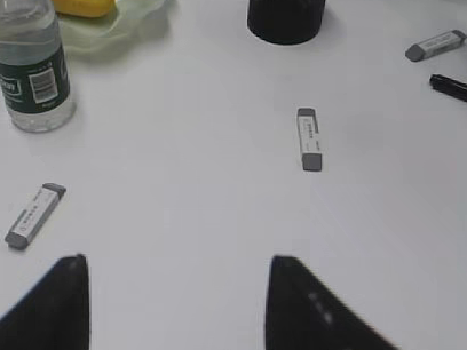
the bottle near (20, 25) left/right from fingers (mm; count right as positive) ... -114
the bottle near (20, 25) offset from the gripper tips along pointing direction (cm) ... 33.1
